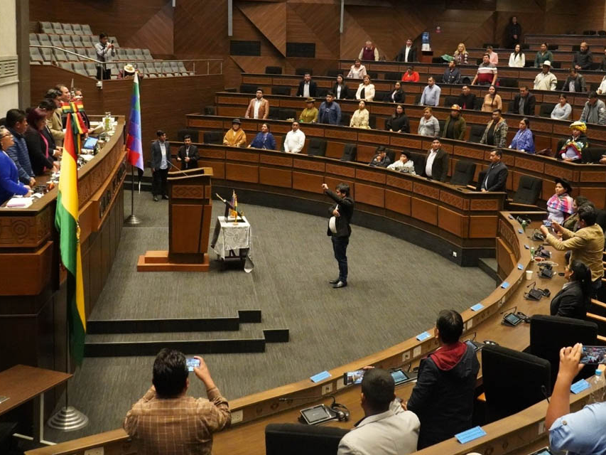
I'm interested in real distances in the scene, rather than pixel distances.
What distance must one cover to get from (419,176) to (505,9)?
1203 centimetres

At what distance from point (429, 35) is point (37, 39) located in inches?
412

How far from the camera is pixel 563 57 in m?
18.2

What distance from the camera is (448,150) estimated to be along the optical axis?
1311cm

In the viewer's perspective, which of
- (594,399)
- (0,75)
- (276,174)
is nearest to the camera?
(594,399)

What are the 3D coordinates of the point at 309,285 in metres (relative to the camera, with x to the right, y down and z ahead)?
(0.08, 0.68, 9.41)

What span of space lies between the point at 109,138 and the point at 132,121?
1.22 feet

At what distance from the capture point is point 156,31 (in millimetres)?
19745

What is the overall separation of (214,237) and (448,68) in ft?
29.1

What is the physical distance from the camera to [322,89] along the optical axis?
17133 millimetres

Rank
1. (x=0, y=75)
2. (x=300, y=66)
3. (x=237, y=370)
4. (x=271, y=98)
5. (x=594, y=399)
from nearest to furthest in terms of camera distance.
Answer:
(x=594, y=399)
(x=237, y=370)
(x=0, y=75)
(x=271, y=98)
(x=300, y=66)

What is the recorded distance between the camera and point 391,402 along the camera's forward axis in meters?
3.13

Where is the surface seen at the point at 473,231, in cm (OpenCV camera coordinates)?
(226, 5, 1052)

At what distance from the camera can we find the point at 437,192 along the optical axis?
11.2 metres

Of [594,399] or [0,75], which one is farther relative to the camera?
[0,75]

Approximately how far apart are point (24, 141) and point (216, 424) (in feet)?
15.8

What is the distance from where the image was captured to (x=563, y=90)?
14.3 metres

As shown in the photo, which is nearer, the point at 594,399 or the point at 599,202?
the point at 594,399

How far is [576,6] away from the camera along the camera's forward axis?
2257 centimetres

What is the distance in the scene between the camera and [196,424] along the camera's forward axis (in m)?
3.24

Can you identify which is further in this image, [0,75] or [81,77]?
[81,77]

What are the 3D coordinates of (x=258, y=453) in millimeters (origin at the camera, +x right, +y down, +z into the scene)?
(-211, 1072, 3821)

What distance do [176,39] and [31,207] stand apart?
49.6ft
